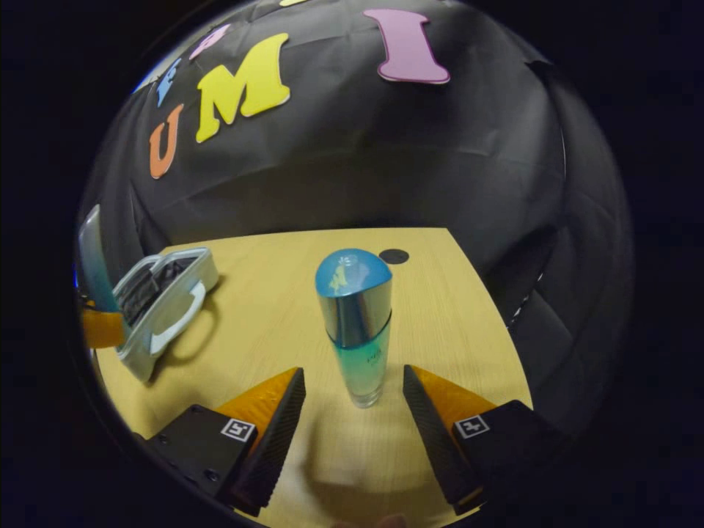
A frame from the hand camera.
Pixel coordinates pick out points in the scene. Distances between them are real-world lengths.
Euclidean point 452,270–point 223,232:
68 cm.
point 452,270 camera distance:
40 cm.
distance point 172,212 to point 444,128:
88 cm.
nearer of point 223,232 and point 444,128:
Point 444,128.
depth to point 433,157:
53 cm.
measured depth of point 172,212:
66 cm.
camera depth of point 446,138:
49 cm.
